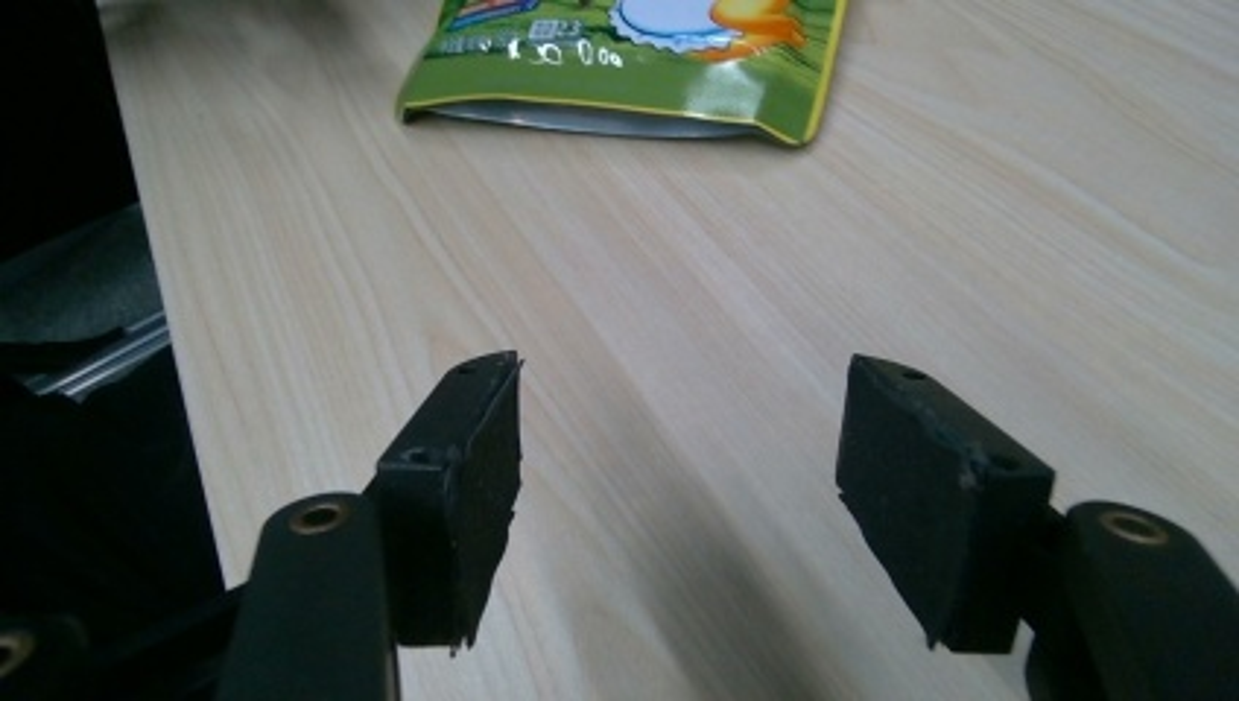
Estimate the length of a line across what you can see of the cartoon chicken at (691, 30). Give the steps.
Actual size ≈ 5.6 cm
Edges: (618, 30), (802, 30)
Size in pixels = 802 − 618 = 184 px
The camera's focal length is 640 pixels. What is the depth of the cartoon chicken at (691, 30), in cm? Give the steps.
Distance = focal length × actual size ÷ size in pixels = 640 × 5.6 ÷ 184 = 19.5 cm
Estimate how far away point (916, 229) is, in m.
0.165
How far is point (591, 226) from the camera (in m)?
0.186
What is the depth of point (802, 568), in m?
0.128
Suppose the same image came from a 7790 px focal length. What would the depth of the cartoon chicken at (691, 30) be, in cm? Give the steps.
Distance = focal length × actual size ÷ size in pixels = 7790 × 5.6 ÷ 184 = 237.1 cm
